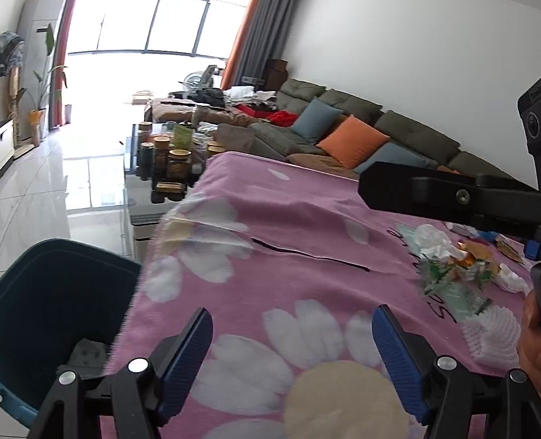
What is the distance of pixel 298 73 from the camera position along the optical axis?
10.049 ft

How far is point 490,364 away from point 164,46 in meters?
5.20

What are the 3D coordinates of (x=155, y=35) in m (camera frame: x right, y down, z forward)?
(-2.021, -3.170, 3.533)

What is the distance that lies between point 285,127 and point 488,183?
244.2 centimetres

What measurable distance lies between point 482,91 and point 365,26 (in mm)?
1445

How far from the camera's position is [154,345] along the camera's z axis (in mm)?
129

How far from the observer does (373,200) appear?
0.10 metres

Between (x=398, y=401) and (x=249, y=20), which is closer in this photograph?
(x=398, y=401)

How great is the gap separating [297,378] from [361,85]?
105.44 inches

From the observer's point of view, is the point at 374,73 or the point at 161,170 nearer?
the point at 161,170

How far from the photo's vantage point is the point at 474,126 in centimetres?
140.9

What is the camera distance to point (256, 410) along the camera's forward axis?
113 millimetres

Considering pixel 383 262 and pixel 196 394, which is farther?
pixel 383 262

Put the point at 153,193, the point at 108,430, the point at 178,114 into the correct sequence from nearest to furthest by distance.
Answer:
the point at 108,430
the point at 153,193
the point at 178,114

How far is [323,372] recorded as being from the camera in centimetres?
14.3

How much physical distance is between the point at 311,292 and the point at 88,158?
8.170 feet

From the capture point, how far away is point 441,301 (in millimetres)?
232

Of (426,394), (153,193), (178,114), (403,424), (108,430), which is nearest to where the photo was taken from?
(426,394)

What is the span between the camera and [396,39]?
186.2cm

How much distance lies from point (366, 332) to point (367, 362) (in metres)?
0.03

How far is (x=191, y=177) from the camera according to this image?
1.03 m

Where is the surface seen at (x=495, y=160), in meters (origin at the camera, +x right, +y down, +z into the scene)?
(1.470, -0.433, 1.295)

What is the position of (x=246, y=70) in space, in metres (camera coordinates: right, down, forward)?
(-0.356, -2.022, 3.271)
